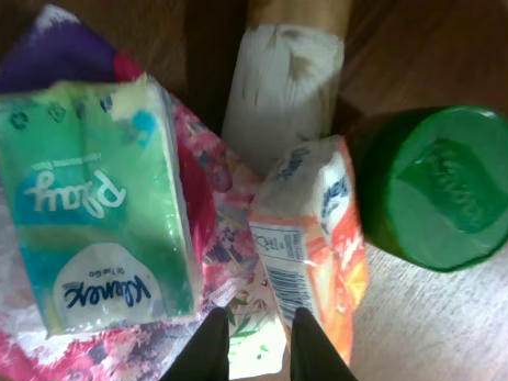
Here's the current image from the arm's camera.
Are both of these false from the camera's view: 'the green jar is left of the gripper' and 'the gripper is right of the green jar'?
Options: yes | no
yes
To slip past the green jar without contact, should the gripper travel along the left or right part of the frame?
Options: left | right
left
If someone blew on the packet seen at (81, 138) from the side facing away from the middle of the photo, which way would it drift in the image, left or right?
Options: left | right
right
